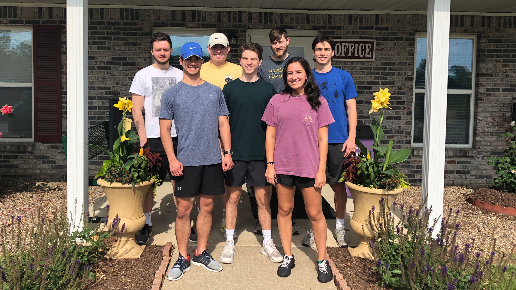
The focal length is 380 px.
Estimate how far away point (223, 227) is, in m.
3.869
